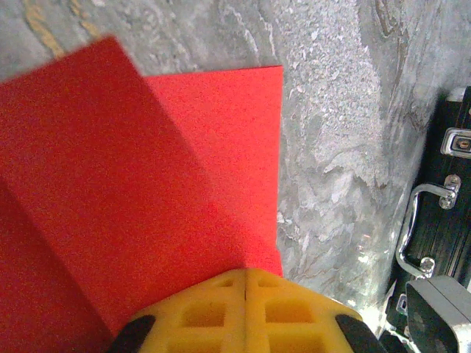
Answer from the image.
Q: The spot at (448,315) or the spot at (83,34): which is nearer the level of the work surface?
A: spot at (83,34)
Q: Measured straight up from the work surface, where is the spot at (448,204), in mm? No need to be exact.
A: 35
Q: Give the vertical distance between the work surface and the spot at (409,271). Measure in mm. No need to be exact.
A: 19
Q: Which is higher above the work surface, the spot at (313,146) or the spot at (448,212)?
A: spot at (448,212)
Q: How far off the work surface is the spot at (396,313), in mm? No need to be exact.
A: 18
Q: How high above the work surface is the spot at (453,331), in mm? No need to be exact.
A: 60
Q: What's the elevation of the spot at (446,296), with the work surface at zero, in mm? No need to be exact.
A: 54
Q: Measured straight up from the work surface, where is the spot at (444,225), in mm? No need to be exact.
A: 37
